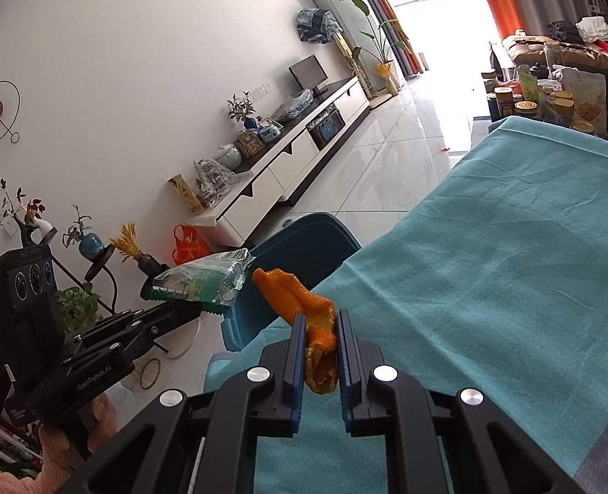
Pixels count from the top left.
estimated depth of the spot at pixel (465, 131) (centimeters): 150.7
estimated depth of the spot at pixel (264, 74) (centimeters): 195.3
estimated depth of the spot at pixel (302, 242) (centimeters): 39.1
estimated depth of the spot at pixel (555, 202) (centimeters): 14.4
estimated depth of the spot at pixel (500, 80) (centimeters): 86.7
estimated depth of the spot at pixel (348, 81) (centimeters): 220.4
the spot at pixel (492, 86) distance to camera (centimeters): 78.8
